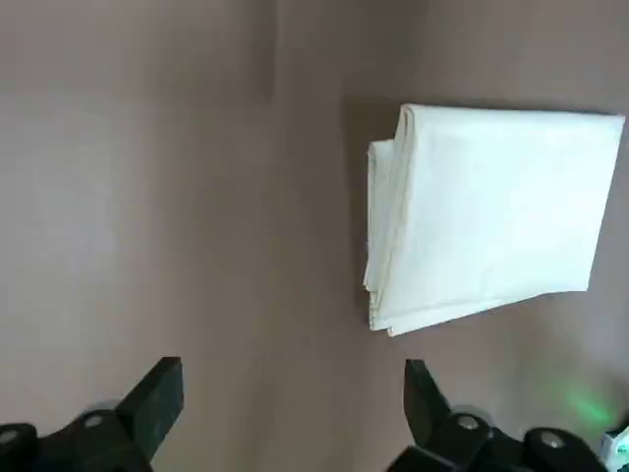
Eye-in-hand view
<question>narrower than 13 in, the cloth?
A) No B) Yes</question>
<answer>B) Yes</answer>
